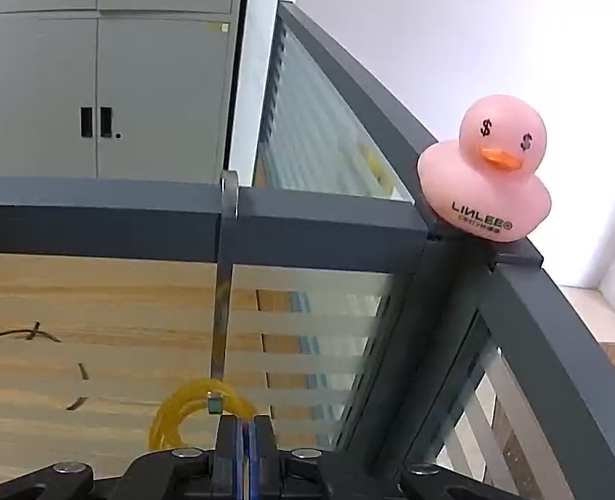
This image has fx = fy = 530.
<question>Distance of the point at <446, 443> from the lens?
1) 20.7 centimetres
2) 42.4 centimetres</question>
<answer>1</answer>
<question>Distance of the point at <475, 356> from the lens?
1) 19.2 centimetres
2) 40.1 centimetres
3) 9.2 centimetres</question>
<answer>1</answer>
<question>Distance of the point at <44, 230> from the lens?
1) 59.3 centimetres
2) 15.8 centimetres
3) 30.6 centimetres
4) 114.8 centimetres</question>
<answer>2</answer>
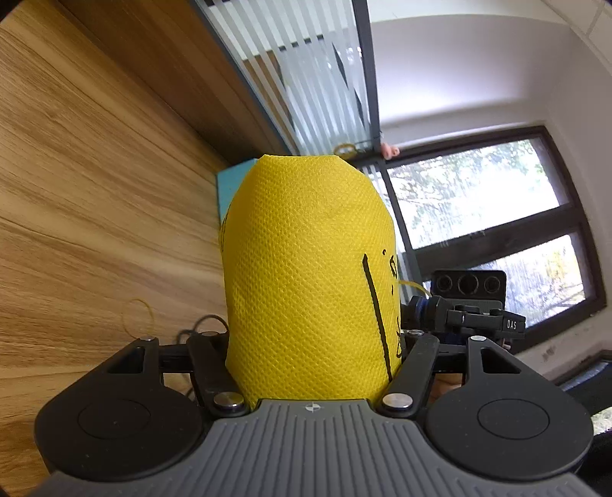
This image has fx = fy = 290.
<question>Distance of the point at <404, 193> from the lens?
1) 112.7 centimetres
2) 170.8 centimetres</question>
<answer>2</answer>
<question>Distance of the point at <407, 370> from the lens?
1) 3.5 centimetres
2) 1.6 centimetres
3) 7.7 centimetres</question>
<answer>3</answer>
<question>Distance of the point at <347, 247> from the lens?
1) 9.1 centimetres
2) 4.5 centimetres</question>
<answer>1</answer>
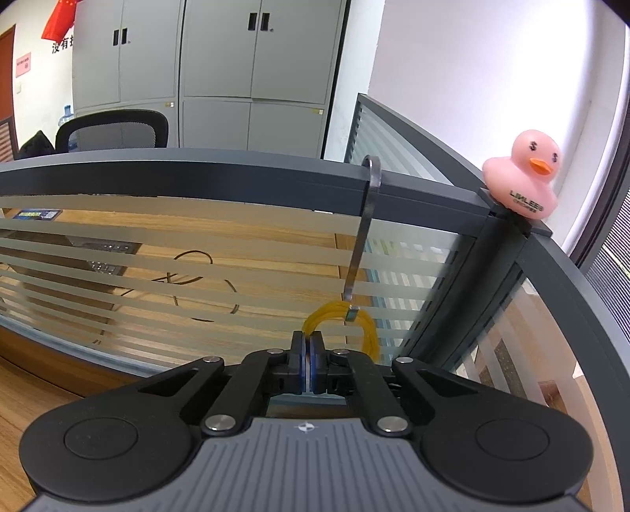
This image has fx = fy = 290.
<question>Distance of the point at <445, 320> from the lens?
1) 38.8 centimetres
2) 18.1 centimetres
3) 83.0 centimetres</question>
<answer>2</answer>
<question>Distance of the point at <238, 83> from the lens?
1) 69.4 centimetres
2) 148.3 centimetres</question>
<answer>2</answer>
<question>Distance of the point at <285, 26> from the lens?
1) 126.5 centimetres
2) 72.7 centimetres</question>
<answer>1</answer>
